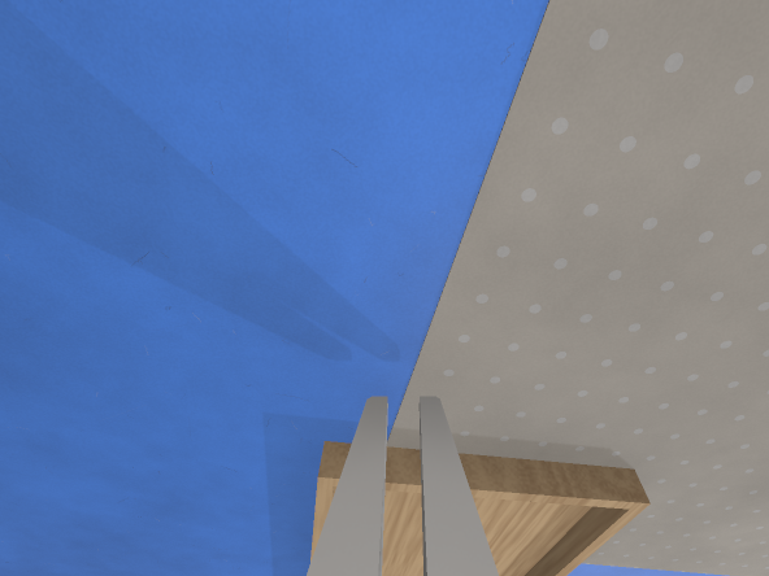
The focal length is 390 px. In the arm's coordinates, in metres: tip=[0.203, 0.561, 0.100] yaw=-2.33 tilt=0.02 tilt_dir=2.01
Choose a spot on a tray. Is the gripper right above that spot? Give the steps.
Tray: at (509, 527)
Going straight down, the gripper lands at: (403, 378)
Offset right in the picture ≈ 0.057 m
Offset up in the picture ≈ -0.120 m
Picture right, in the arm's axes = (cos(yaw), sin(yaw)) = (cos(-2.33), sin(-2.33)) = (-0.688, -0.725)
Picture up, in the arm's axes = (-sin(yaw), cos(yaw)) = (0.725, -0.688)
Move = offset right * picture right + offset up * picture up = 0.057 * (-0.688, -0.725) + (-0.120) * (0.725, -0.688) = (-0.126, 0.041) m
Goal = tip + move = (0.203, 0.561) + (-0.126, 0.041) = (0.077, 0.602) m
Distance to move = sqrt((-0.126)^2 + 0.041^2) = 0.133 m
Lined up (within 0.02 m)? 0.133 >= 0.02, so no
